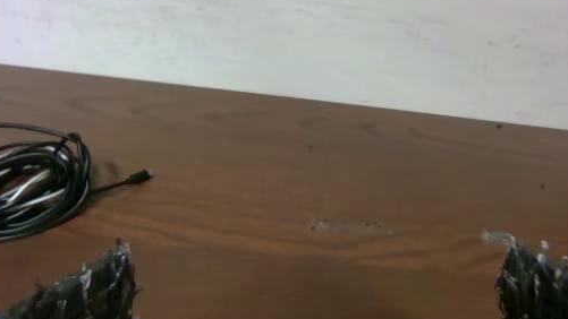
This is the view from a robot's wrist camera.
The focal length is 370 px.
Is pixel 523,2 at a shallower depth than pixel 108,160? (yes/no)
no
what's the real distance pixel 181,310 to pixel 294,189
about 173 millimetres
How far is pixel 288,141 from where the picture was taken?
about 486 millimetres
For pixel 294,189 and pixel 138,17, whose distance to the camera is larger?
pixel 138,17
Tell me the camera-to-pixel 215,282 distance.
about 292 millimetres
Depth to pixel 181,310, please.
about 270 millimetres
